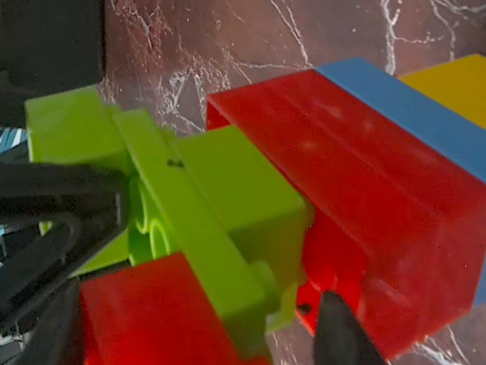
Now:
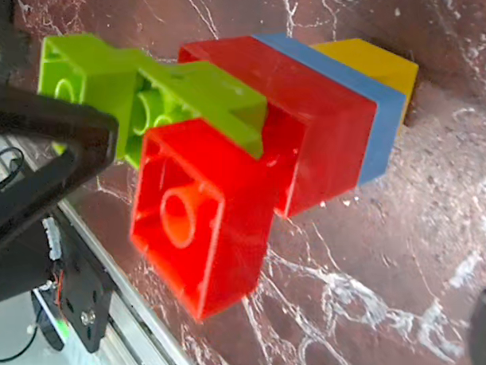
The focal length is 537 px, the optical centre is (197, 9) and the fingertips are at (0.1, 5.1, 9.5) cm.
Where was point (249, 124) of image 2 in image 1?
[252, 261]
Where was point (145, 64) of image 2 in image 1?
[143, 139]
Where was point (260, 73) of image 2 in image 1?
[311, 146]
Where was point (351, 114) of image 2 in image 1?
[452, 223]
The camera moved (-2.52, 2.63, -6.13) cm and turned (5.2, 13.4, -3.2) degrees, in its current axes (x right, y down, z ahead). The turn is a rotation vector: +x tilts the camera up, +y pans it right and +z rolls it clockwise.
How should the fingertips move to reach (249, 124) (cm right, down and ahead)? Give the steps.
Match in image 1: (252, 261)
Lens distortion: small
Without the rotation = (252, 261) rotated by (-5.2, -13.4, 3.2) degrees = (109, 325)
Shift in y = 325 - 124 = 201 px
Pixels from centre = 325 - 9 = 316 px
Depth = (focal length * move down - pixels from centre * move ahead) / shift = (537 * 2.63 - 316 * (-6.13)) / 201 = (1412.31 - (-1937.08)) / 201 = 3349.39 / 201 = 16.7 cm
Right of the camera ~ 1.6 cm
Down from the camera ~ 3.3 cm
From the fingertips = (right, down, depth) - fingertips = (1.6, 3.3, 16.7) - (0.1, 5.1, 9.5) = (1.5, -1.8, 7.2) cm
Would closing now pinch that exact spot? no
